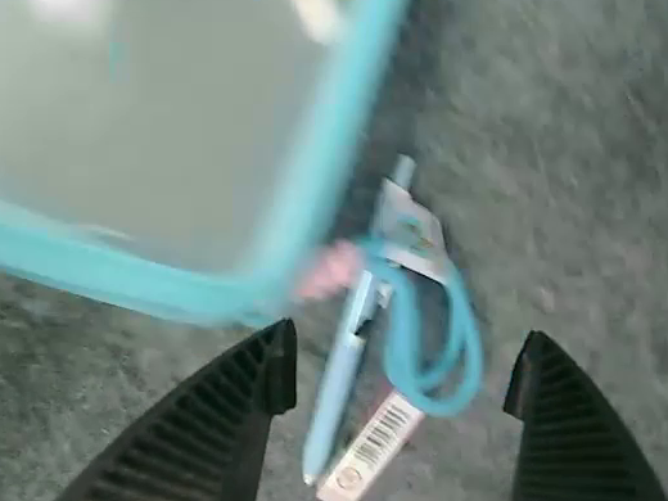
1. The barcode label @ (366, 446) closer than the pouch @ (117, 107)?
No
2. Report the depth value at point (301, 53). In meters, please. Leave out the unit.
0.207
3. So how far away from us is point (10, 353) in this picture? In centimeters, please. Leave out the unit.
23.8
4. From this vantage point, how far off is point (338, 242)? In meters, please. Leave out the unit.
0.225
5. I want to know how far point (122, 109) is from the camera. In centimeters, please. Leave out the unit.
21.2
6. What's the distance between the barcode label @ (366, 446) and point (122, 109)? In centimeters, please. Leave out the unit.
16.6
